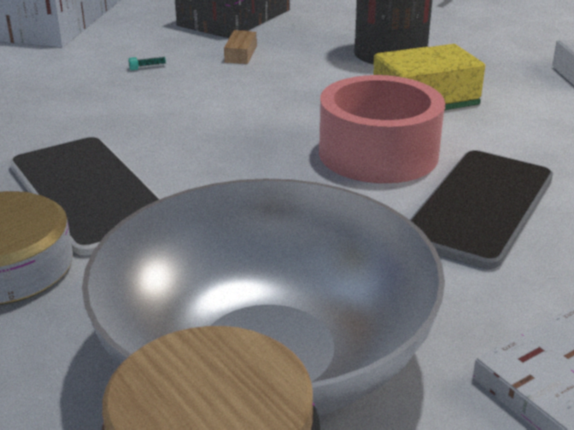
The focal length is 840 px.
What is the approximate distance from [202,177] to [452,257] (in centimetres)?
20.5

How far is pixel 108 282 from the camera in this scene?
0.457 metres

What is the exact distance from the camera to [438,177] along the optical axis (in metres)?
0.643

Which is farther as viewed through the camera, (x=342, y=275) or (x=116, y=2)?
(x=116, y=2)

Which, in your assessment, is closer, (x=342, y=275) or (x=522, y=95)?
(x=342, y=275)

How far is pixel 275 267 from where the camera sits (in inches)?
20.42

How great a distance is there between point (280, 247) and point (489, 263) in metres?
0.136

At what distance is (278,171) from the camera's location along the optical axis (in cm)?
65.1

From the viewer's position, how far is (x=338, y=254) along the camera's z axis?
0.512 m

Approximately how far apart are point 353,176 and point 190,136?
15.0cm

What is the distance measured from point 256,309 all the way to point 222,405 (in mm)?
214

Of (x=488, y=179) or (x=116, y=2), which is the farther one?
(x=116, y=2)

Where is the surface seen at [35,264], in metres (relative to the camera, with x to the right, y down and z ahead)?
(-0.149, 0.030, 0.503)

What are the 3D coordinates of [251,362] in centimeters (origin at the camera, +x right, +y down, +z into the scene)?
(-1.3, 5.3, 30.3)

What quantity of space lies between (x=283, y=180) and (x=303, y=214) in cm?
2.5

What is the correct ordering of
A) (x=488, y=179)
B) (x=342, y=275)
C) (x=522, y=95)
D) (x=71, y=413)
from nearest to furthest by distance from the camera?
(x=71, y=413)
(x=342, y=275)
(x=488, y=179)
(x=522, y=95)

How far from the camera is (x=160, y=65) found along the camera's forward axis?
833mm

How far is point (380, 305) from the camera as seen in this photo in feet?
1.573

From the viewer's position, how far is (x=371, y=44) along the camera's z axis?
0.829 meters

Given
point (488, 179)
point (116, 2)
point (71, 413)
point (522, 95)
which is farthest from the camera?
point (116, 2)

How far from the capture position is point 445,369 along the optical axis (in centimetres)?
45.9

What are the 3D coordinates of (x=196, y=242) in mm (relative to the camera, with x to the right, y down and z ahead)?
(-55, 17, 512)

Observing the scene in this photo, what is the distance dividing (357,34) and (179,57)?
181mm
